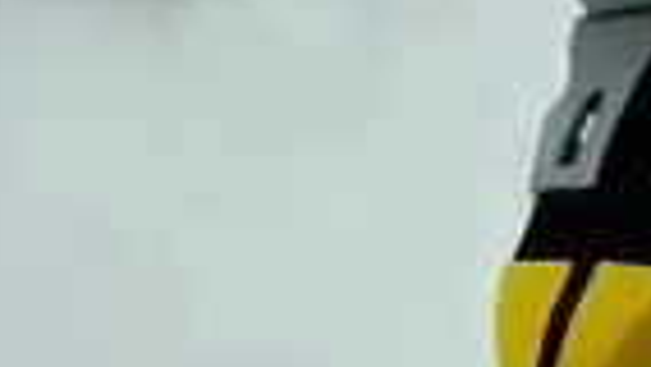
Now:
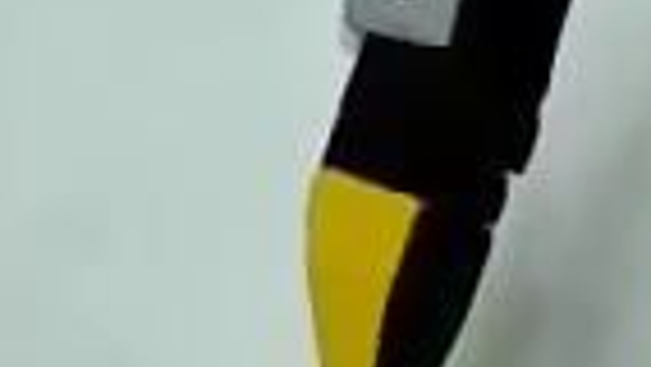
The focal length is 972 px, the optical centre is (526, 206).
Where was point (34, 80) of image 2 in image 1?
[334, 251]
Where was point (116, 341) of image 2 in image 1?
out of view
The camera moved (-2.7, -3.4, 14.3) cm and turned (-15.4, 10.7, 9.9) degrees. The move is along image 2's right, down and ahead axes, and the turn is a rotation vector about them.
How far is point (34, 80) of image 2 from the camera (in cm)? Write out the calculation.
In image 1: (334, 251)
Lens distortion: too large to triangulate
Depth ≈ 24.8 cm
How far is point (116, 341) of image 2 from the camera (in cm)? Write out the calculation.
In image 1: out of view, so can't triangulate
Depth ≈ 18.4 cm
